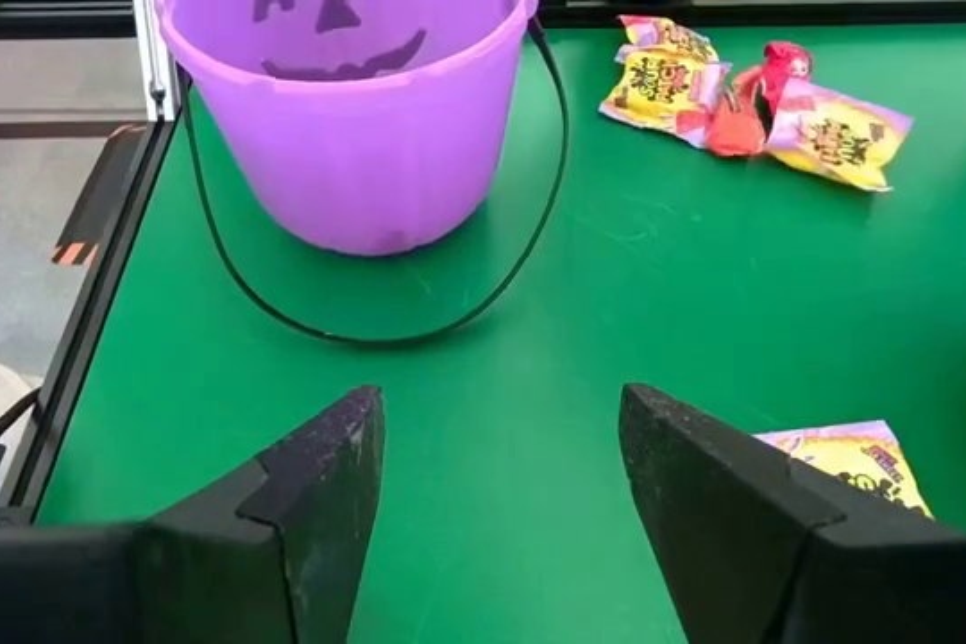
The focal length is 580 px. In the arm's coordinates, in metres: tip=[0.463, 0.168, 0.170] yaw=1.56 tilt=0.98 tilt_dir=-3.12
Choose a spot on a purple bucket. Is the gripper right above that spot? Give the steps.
Purple bucket: at (349, 108)
Where the gripper would land: (487, 592)
Error right in the picture ≈ -0.050 m
Error up in the picture ≈ 0.147 m
Picture right, in the arm's axes = (cos(yaw), sin(yaw)) = (cos(1.56), sin(1.56)) = (0.011, 1.000)
Picture up, in the arm's axes = (-sin(yaw), cos(yaw)) = (-1.000, 0.011)
Move = error right × picture right + error up × picture up = -0.050 × (0.011, 1.000) + 0.147 × (-1.000, 0.011) = (-0.148, -0.048) m
Target = tip + move = (0.463, 0.168) + (-0.148, -0.048) = (0.315, 0.120) m
Distance to move = √((-0.148)² + (-0.048)²) = 0.156 m
Lined up (within 0.02 m)? 0.156 ≥ 0.02, so no
